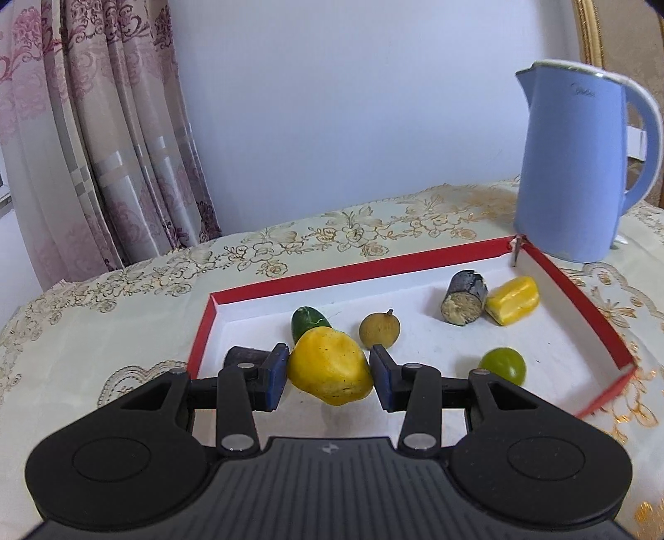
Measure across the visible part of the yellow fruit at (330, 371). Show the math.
Actual span ≈ 3.2 cm
Opposite edges: (318, 397), (349, 336)
Span in the image = √((349 - 318)² + (397 - 336)²) = 68 px
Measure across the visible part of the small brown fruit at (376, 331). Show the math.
Actual span ≈ 3.1 cm
Opposite edges: (359, 335), (399, 326)
Span in the image = √((399 - 359)² + (335 - 326)²) = 41 px
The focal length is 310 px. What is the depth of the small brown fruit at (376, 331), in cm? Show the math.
Distance from the camera = focal length · actual span / span in the image = 310 · 3.1 / 41 = 23.4 cm
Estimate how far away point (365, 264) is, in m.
0.280
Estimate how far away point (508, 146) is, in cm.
81.4
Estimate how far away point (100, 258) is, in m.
0.605
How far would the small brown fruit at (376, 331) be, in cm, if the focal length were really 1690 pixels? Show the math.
Distance from the camera = focal length · actual span / span in the image = 1690 · 3.1 / 41 = 127.8 cm
